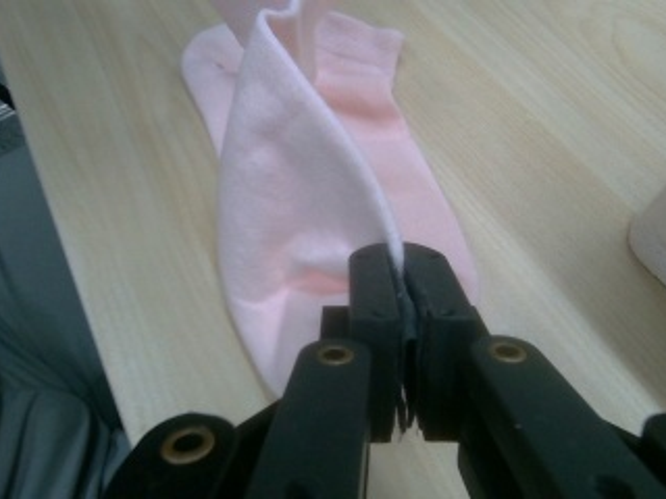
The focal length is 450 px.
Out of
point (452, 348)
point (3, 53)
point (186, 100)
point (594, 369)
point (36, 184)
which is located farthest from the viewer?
point (36, 184)

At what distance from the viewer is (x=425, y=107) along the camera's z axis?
0.629 ft

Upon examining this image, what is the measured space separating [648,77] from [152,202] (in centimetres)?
21.3

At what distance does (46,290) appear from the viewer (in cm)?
24.7

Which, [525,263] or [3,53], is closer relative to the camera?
[525,263]

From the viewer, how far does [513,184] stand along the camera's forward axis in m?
0.171

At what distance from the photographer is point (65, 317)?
0.244m

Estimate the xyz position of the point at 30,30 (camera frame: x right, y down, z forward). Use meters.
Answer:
(-0.161, -0.117, 0.245)

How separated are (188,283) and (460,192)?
10.9 centimetres

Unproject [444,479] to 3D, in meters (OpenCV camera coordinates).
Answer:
(0.033, 0.067, 0.131)

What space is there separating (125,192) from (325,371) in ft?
0.525

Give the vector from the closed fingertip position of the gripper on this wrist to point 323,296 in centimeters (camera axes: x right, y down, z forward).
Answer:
(-1.6, 0.8, 2.8)

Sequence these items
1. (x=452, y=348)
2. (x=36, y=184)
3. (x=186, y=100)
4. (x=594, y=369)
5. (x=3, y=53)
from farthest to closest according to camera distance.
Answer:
(x=36, y=184) > (x=3, y=53) > (x=186, y=100) > (x=594, y=369) > (x=452, y=348)

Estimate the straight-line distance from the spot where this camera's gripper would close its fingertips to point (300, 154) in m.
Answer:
0.039

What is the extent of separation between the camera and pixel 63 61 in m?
0.232

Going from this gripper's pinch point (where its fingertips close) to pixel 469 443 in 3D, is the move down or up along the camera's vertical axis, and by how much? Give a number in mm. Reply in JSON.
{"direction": "down", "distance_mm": 23}

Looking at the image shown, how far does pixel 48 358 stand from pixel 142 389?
0.124 meters

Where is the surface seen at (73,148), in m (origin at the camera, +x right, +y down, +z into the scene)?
(-0.116, -0.045, 0.206)

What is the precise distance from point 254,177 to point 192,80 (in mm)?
113

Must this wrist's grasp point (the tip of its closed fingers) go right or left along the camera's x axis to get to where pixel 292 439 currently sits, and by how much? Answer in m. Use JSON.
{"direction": "left", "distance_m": 0.018}

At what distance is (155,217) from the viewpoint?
18.5cm

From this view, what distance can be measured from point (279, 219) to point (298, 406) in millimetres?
81

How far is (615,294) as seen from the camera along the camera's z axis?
14.7 centimetres

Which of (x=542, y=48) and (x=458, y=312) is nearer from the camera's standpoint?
(x=458, y=312)

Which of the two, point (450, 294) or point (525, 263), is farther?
point (525, 263)

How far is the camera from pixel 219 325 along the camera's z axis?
0.530 ft

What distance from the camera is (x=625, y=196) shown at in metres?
0.162
